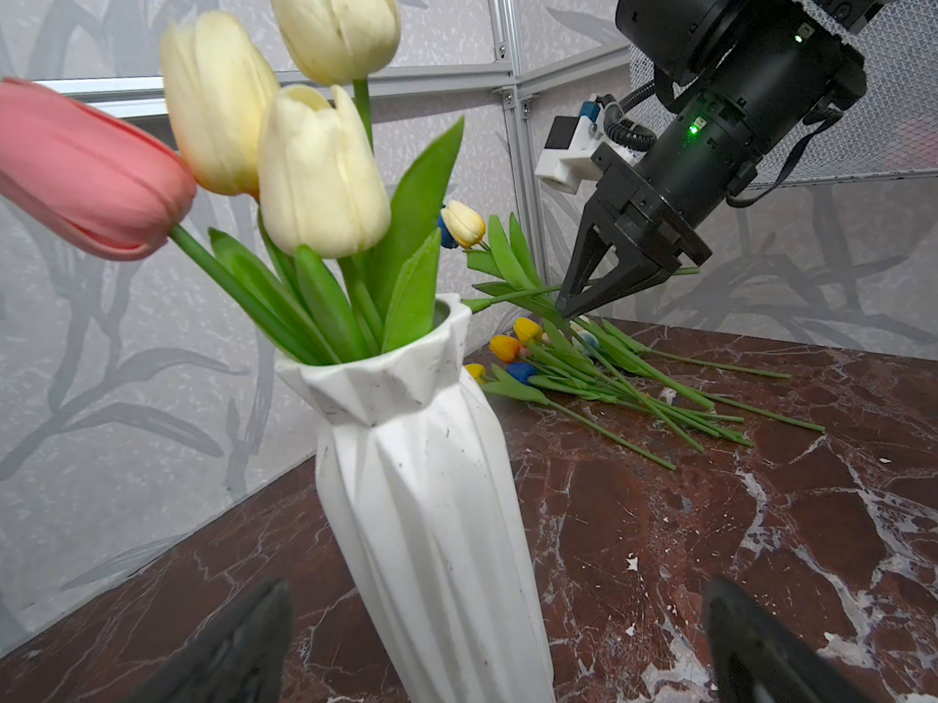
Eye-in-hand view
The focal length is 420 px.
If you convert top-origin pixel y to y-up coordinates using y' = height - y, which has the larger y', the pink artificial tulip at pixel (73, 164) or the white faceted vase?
The pink artificial tulip.
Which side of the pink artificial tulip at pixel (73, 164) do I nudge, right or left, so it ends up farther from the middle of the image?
Right.
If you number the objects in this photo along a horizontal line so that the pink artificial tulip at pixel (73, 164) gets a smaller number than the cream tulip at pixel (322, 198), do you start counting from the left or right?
Left.
